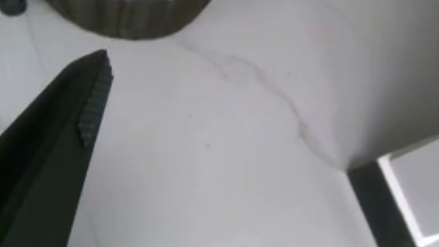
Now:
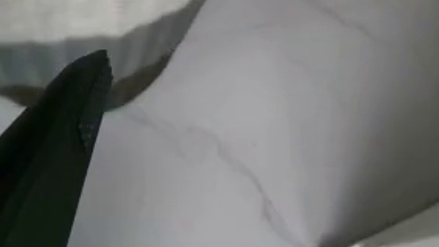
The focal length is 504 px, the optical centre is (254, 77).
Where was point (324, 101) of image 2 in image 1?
[350, 40]
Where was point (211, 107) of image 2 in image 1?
[250, 40]
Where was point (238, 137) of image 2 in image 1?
[275, 66]
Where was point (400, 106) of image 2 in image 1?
[419, 48]
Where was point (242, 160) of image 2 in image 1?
[279, 87]
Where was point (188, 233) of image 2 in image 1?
[234, 147]
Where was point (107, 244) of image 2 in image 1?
[164, 152]
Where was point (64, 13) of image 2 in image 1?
out of view
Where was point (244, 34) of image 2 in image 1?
out of view
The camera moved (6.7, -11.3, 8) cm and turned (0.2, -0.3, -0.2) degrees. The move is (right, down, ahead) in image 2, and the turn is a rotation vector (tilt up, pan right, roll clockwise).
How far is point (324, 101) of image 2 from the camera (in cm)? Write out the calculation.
Match in image 1: (350, 40)
Lens distortion: small
Without the rotation = (350, 40) rotated by (-0.2, 0.3, 0.2) degrees = (353, 42)
Parallax in y = 42 - 101 = -59 px
Pixels from centre = 42 - 77 = -35 px
Depth = (focal length · move down - pixels from centre · move ahead) / parallax = (504 · (-11.3) - (-35) · 8) / (-59) = (-5695.2 - (-280)) / (-59) = -5415.2 / (-59) = 91.8 cm
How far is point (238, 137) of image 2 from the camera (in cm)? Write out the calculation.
Match in image 1: (275, 66)
Lens distortion: small
Without the rotation = (275, 66) rotated by (-0.2, 0.3, 0.2) degrees = (278, 68)
Parallax in y = 68 - 137 = -69 px
Pixels from centre = 68 - 77 = -9 px
Depth = (focal length · move down - pixels from centre · move ahead) / parallax = (504 · (-11.3) - (-9) · 8) / (-69) = (-5695.2 - (-72)) / (-69) = -5623.2 / (-69) = 81.5 cm
